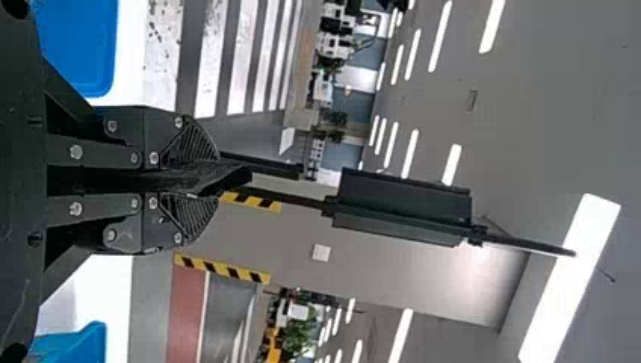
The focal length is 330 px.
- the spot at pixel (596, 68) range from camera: 2.14 meters
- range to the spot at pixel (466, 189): 1.74 meters
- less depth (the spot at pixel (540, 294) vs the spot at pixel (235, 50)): the spot at pixel (540, 294)
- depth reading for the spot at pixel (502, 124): 3.21 meters
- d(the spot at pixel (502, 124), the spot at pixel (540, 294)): 1.69 meters
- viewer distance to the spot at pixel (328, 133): 11.81 meters
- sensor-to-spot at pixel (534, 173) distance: 2.56 meters
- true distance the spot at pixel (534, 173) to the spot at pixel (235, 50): 2.77 meters
